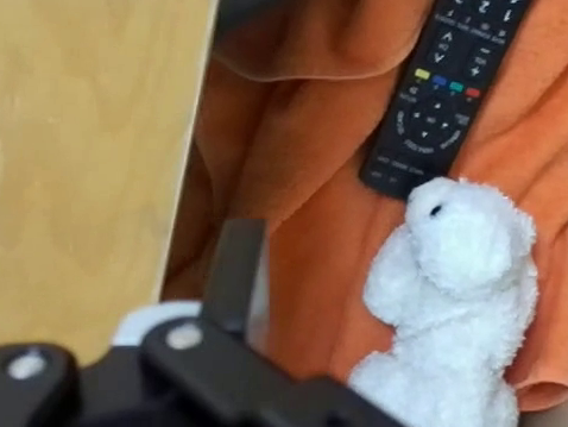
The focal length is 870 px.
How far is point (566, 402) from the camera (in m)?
0.516
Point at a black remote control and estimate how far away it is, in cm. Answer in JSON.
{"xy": [480, 4], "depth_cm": 46.9}
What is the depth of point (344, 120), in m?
0.479
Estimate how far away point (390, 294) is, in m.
0.505
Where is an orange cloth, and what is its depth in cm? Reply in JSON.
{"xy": [302, 142], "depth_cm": 48.7}
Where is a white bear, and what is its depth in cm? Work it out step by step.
Location: (450, 307)
Edges: (364, 300), (525, 330)
Apparent size = √((525 − 364)² + (330 − 300)²) = 164 px
Real size ≈ 9.3 cm
Distance from the camera = focal length × real size ÷ apparent size = 870 × 9.3 ÷ 164 = 49.3 cm
